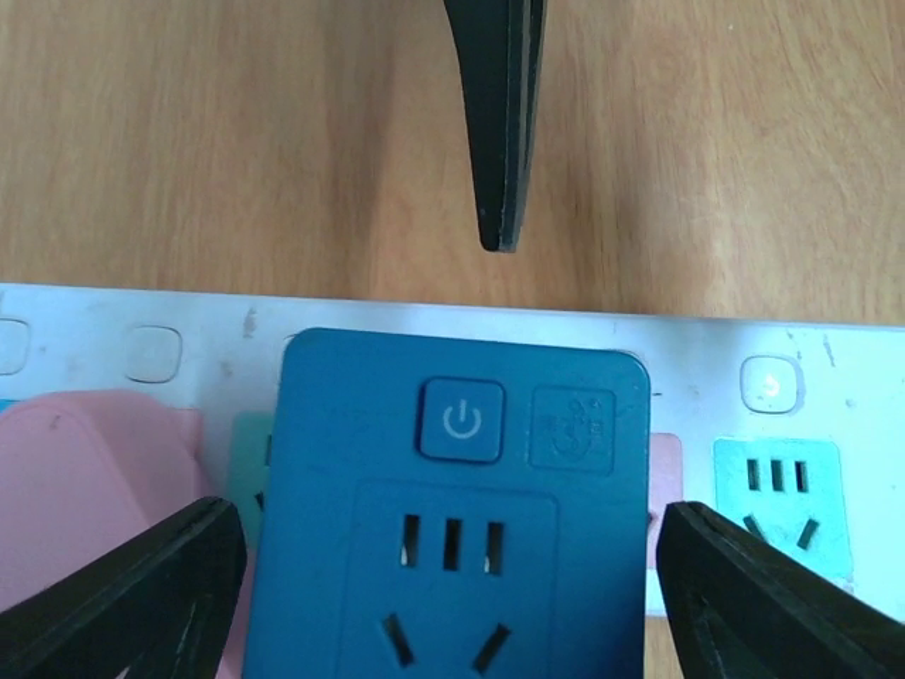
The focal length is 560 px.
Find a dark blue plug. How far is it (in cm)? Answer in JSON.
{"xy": [457, 512], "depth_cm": 8.3}
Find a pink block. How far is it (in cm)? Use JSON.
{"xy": [99, 466], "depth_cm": 11.0}
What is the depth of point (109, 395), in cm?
12.4
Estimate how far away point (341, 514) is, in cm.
8.4
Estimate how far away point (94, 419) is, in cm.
11.2
